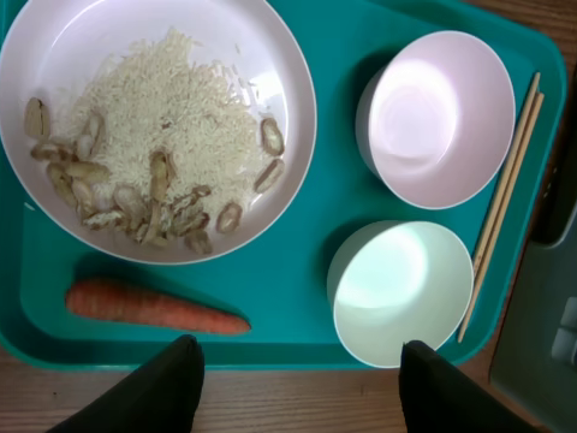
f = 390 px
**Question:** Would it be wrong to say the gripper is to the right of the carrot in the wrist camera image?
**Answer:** no

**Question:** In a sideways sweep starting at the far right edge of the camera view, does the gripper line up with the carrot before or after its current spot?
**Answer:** after

